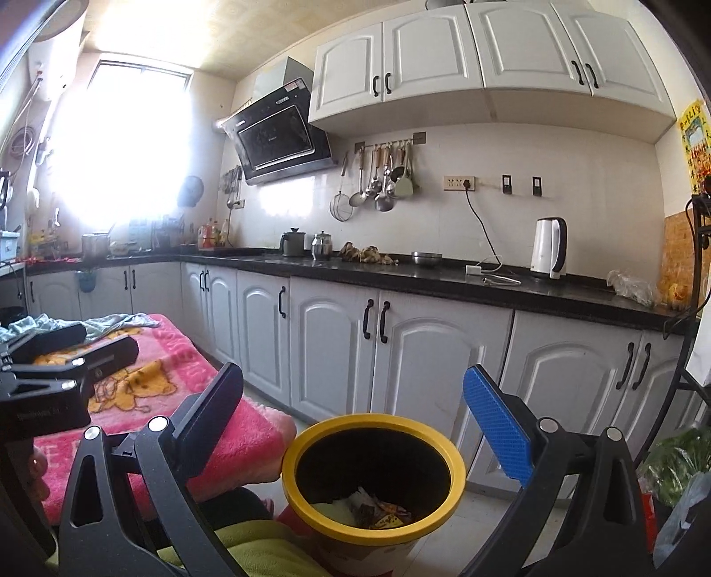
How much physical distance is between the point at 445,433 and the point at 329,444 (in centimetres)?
47.4

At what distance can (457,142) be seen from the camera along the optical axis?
3.686ft

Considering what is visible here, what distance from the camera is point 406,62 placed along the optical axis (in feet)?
2.905

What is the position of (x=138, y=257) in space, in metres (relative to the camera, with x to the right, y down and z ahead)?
(-1.482, -0.240, 1.441)

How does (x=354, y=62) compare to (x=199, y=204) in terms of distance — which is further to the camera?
(x=199, y=204)

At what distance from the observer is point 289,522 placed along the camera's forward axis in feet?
0.930

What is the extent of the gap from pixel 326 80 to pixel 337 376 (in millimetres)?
1455

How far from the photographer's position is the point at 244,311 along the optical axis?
126.3 cm

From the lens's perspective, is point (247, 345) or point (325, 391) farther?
point (247, 345)

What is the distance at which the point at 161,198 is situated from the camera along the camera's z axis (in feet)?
6.224

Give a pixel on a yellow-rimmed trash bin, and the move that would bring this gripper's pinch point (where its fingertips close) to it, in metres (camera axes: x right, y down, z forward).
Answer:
[459, 483], offset (0.148, 0.232, 0.161)

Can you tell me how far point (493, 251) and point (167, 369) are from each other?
1.253 metres

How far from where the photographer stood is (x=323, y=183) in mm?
1612

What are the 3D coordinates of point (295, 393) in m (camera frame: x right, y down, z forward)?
(-0.251, 0.441, 1.108)

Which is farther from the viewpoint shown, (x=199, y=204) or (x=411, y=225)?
(x=199, y=204)

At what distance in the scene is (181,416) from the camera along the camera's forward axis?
0.077 m

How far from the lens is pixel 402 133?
4.206ft

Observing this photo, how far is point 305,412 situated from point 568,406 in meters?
0.993
